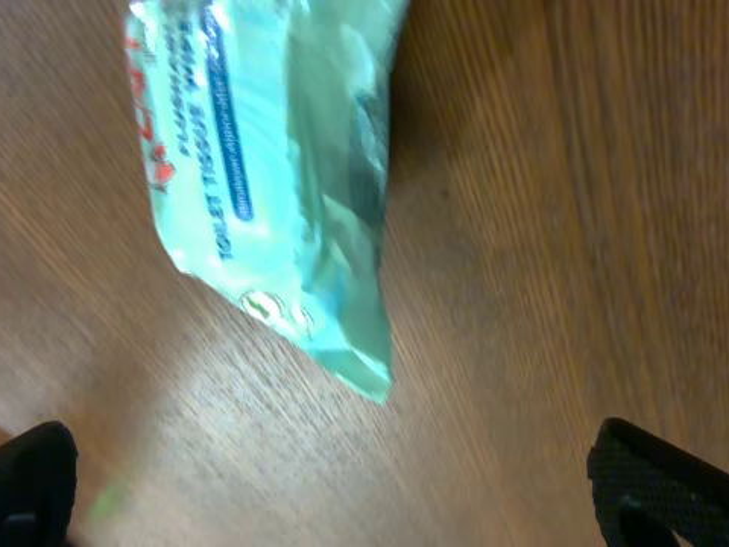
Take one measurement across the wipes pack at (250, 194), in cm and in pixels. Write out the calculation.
Physical size ~ 6.1 cm
Endpoints: (150, 190), (383, 200)
Size in pixels = sqrt((383 - 150)**2 + (200 - 190)**2) = 233 px
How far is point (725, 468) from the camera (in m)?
0.233
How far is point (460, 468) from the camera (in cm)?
23.9
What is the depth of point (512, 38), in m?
0.138
